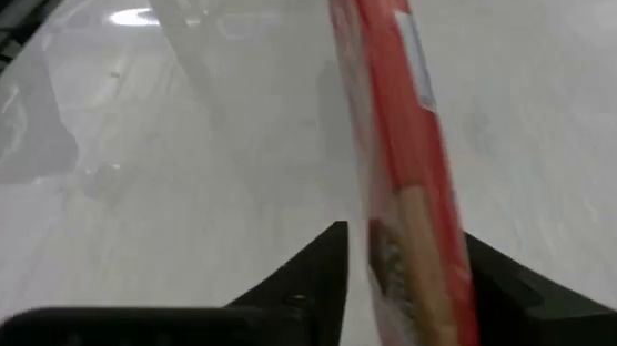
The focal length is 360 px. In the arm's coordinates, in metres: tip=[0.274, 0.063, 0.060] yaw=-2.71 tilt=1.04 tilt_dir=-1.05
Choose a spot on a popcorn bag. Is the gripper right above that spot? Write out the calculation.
Popcorn bag: at (418, 263)
Going straight down, the gripper lands at: (386, 234)
Error right in the picture ≈ 0.008 m
Error up in the picture ≈ -0.027 m
Picture right, in the arm's axes = (cos(yaw), sin(yaw)) = (cos(-2.71), sin(-2.71)) = (-0.908, -0.418)
Picture up, in the arm's axes = (-sin(yaw), cos(yaw)) = (0.418, -0.908)
Move = error right × picture right + error up × picture up = 0.008 × (-0.908, -0.418) + (-0.027) × (0.418, -0.908) = (-0.019, 0.021) m
New position = tip + move = (0.274, 0.063) + (-0.019, 0.021) = (0.255, 0.084) m
Length of the move = √((-0.019)² + 0.021²) = 0.028 m
Lined up (within 0.02 m)? 0.028 ≥ 0.02, so no
